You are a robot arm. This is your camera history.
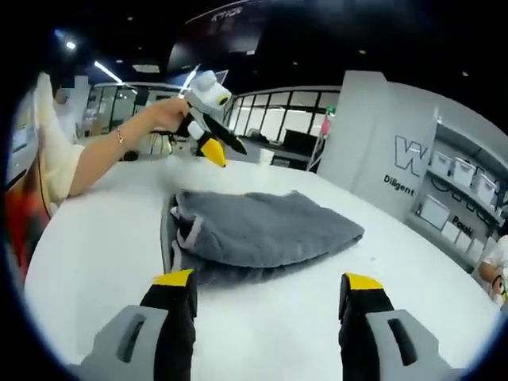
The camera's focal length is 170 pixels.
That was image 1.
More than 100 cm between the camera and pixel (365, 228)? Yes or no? no
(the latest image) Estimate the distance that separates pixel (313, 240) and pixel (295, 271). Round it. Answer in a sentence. The direct distance between pixel (313, 240) and pixel (295, 271) works out to 6 cm.
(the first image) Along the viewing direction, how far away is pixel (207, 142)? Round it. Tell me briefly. The distance between the lens and pixel (207, 142) is 25 cm.
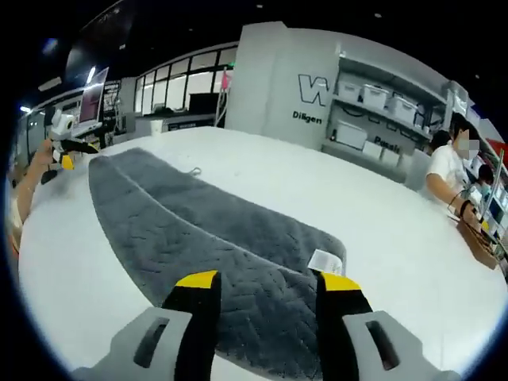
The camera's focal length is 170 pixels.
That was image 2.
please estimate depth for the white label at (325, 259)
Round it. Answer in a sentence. The image puts the white label at (325, 259) at a depth of 19 cm.
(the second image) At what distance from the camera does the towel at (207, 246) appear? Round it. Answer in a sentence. The range from the camera to the towel at (207, 246) is 20 cm.
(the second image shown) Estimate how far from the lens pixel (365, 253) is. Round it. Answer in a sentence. The estimated depth of pixel (365, 253) from the camera is 23 cm.
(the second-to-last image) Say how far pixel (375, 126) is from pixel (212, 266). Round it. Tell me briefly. From pixel (375, 126) to pixel (212, 266) it is 278 cm.
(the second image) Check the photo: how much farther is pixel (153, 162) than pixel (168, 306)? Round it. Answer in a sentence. The offset in depth of pixel (153, 162) relative to pixel (168, 306) is 34 cm.
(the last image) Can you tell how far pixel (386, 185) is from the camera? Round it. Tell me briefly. In camera coordinates, pixel (386, 185) has a depth of 59 cm.
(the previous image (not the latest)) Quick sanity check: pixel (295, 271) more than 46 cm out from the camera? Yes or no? no
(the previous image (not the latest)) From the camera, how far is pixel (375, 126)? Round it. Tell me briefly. The z-distance from the camera to pixel (375, 126) is 198 cm.
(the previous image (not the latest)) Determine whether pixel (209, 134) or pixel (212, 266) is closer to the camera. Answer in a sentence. Checking pixel (209, 134) against pixel (212, 266), the one with less depth is pixel (212, 266).
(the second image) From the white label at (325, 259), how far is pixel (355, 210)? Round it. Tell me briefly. Straight-line distance, the white label at (325, 259) to pixel (355, 210): 21 cm.
